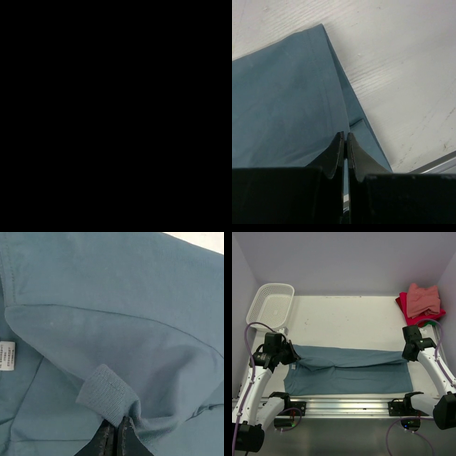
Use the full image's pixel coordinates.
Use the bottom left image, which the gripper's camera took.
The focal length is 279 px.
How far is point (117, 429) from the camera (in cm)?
11.9
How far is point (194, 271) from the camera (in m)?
0.296
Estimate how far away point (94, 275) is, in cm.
25.2
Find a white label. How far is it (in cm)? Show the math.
Location: (2, 355)
Edge pixels: (2, 341), (2, 370)
Span in pixels = 370 - 341 = 29 px
Physical span ≈ 2.5 cm
Distance from the camera = focal length · physical span / span in pixels = 279 · 2.5 / 29 = 24.1 cm
